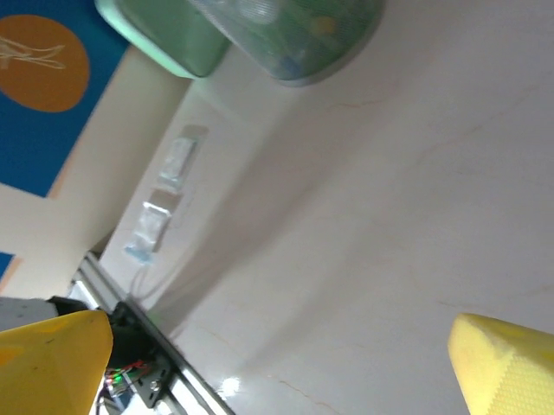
distance from camera to the spot at (x=71, y=45), in inches? A rough figure will do. Return JSON. -> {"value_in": 25}
From the camera, how far is the spot at (x=472, y=157), in inches? A rough figure will do. Return JSON. -> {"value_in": 13}
Estimate the true distance between the spot at (x=110, y=203) and the spot at (x=173, y=282). I need it in inches. A rough figure will do. Return JSON. -> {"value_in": 13}
What is the depth value of the spot at (x=110, y=203), in inches? A rough figure will do. Return JSON. -> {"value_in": 30}
Report the depth value at the spot at (x=83, y=347). I need it in inches. A rough figure will do. Return JSON. -> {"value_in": 3}
